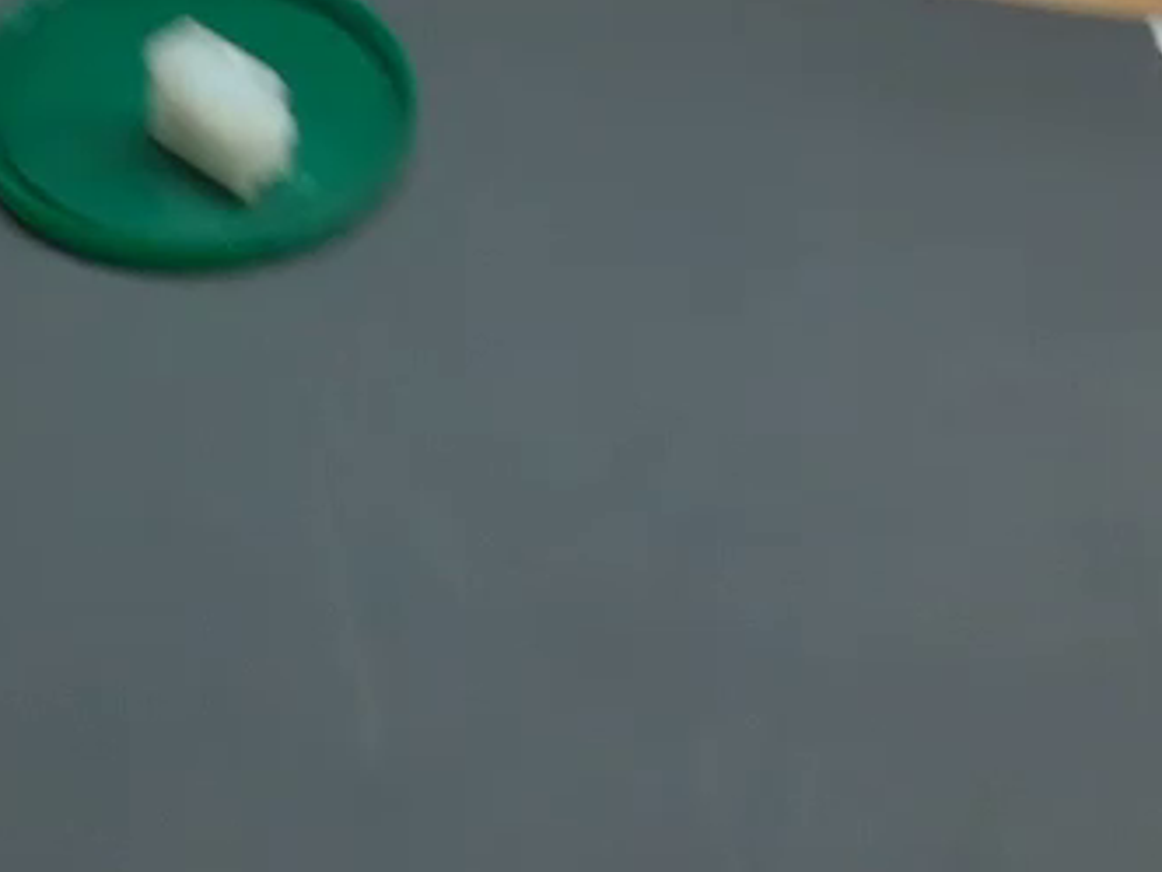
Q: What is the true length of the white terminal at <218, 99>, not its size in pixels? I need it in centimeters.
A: Probably 3.4 cm.
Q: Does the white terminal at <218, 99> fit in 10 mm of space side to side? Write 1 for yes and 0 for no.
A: 0
